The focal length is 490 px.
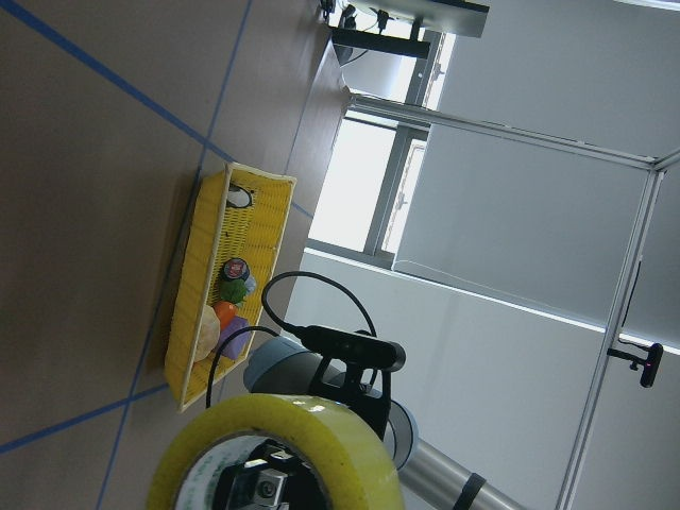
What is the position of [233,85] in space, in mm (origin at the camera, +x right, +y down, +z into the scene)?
(-148, -238, 683)

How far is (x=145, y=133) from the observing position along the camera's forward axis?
0.534 m

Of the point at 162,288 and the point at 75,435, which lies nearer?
the point at 75,435

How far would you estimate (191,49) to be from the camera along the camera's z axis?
1.889 feet

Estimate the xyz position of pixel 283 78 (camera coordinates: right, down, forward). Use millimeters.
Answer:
(-95, -300, 828)

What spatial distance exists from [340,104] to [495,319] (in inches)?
35.43

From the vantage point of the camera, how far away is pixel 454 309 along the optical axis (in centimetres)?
166.5

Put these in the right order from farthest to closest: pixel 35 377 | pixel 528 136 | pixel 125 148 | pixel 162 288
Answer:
pixel 528 136 > pixel 162 288 > pixel 125 148 > pixel 35 377

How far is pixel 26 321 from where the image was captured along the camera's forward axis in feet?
1.461

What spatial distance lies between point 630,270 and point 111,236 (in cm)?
145.4

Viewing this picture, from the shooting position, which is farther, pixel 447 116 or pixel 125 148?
pixel 447 116

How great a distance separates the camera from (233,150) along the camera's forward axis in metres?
0.730

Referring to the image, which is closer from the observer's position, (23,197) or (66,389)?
(23,197)

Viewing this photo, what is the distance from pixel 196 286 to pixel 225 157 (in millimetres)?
193

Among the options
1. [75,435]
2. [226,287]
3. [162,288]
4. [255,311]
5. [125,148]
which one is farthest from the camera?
[255,311]

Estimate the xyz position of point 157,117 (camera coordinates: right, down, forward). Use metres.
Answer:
(-0.203, -0.155, 0.548)

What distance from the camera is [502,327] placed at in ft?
5.341

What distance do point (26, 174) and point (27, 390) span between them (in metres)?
0.208

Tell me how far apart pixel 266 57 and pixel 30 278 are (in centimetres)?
48.0

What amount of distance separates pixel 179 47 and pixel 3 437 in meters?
0.434

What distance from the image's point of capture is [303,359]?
0.487m

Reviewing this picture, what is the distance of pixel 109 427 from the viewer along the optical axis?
611 mm

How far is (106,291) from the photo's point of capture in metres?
0.540
